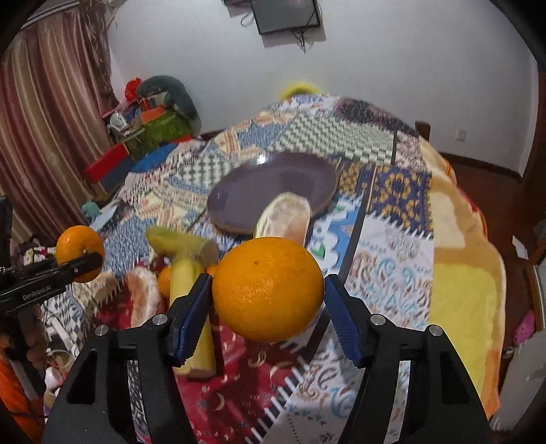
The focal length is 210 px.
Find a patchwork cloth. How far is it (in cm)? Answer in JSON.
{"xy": [392, 259], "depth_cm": 18.8}
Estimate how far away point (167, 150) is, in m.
1.019
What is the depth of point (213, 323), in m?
0.172
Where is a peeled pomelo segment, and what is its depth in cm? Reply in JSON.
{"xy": [284, 219], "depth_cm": 21.0}
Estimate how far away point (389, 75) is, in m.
0.918
